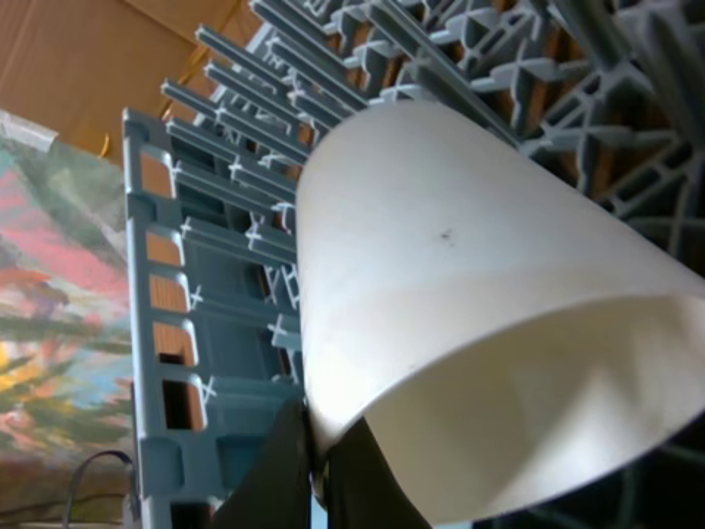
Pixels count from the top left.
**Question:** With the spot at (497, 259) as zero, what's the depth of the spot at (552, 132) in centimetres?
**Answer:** 14.1 cm.

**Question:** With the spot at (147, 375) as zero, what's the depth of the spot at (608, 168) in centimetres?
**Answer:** -6.2 cm.

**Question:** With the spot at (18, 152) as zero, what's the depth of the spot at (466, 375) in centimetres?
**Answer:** -47.0 cm.

